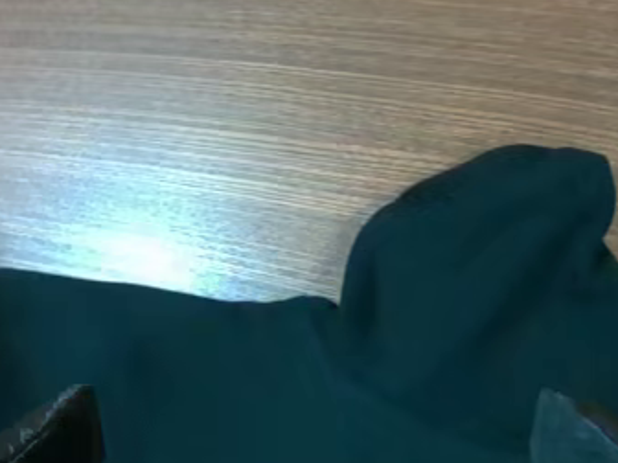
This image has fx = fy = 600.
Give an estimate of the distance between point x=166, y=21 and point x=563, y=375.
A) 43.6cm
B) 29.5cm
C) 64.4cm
B)
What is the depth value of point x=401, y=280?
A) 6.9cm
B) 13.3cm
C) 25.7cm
C)
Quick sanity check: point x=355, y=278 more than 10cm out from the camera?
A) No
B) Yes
B)
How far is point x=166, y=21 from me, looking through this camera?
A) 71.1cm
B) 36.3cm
B)
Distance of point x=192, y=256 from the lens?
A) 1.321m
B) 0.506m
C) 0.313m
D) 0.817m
C)
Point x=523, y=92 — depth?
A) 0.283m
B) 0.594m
A)
